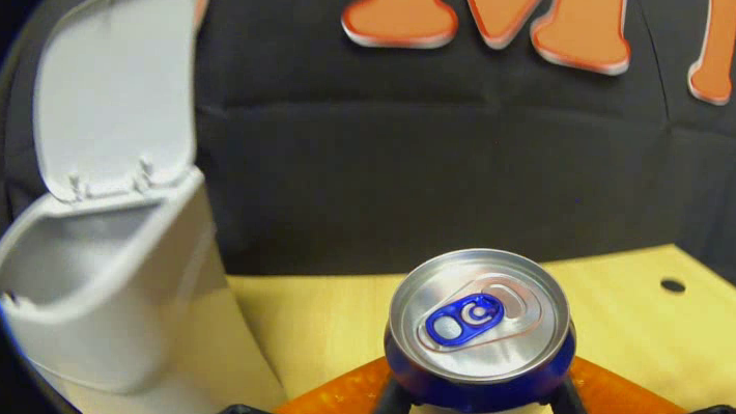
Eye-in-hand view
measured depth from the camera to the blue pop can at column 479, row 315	9 cm
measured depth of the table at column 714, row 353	21 cm
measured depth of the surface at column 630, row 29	30 cm
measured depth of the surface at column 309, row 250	50 cm
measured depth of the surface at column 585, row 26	30 cm
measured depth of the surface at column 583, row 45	32 cm
